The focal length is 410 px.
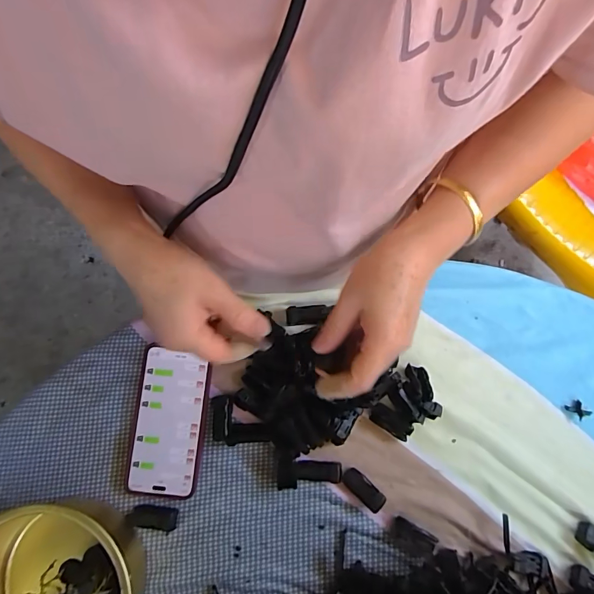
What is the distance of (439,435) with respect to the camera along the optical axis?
17.38 inches

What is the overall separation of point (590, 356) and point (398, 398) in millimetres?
225

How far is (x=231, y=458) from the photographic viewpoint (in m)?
0.445

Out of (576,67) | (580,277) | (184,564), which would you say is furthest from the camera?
(580,277)

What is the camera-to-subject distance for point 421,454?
438mm

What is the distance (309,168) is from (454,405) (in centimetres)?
34.4

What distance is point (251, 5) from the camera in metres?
0.159

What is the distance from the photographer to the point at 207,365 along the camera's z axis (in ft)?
1.493

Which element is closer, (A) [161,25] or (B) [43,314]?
(A) [161,25]

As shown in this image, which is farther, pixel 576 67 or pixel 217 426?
pixel 217 426

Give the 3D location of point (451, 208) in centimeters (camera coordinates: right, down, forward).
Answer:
(11.0, -6.3, 29.1)

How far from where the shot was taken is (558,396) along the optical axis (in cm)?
45.2

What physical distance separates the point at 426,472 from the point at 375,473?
5.4 cm

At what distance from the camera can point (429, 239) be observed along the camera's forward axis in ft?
0.949

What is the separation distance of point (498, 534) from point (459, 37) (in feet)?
1.504

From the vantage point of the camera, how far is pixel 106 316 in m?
1.310

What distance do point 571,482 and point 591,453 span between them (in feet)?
0.130

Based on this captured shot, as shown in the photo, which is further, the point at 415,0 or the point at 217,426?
the point at 217,426

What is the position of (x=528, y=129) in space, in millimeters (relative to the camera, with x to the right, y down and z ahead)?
(159, -115, 280)

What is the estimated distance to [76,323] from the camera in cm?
128.4

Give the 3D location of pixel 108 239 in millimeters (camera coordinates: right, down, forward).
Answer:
(-133, -40, 287)

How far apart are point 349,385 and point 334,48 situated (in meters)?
0.212

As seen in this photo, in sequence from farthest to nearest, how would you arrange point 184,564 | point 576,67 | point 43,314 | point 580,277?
point 43,314, point 580,277, point 184,564, point 576,67
